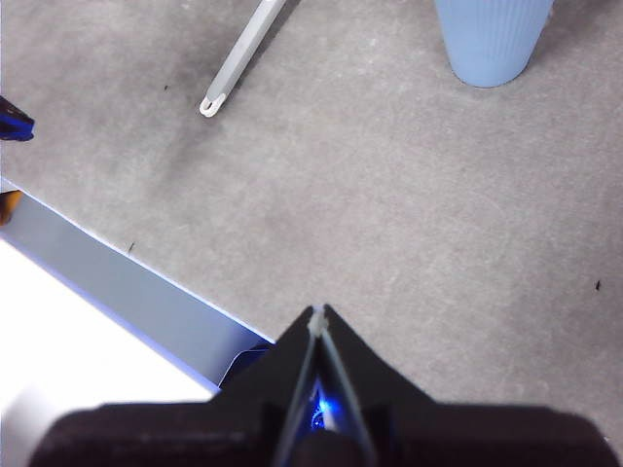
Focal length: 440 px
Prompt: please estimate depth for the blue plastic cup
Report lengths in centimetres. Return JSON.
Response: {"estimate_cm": 25.7}

